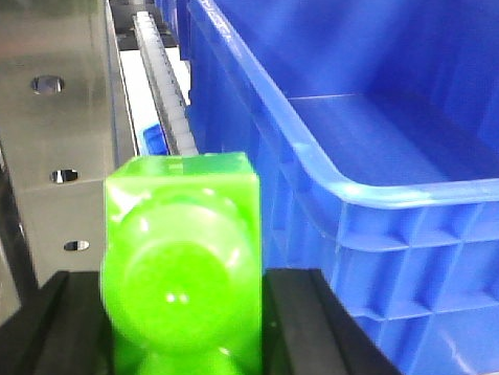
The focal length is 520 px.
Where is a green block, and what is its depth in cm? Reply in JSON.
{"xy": [181, 274], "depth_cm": 9.0}
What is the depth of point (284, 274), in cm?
10.4
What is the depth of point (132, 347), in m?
0.100
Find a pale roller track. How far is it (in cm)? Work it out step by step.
Location: (160, 75)
Edges: (149, 88), (177, 80)
Size in the image = √((177 - 149)² + (88 - 80)²) = 29 px
Real size ≈ 4.4 cm
Distance from the camera = focal length · real size / size in the image = 520 · 4.4 / 29 = 78.9 cm
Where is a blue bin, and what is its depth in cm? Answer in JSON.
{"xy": [348, 191], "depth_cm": 22.4}
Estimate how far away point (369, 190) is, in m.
0.225
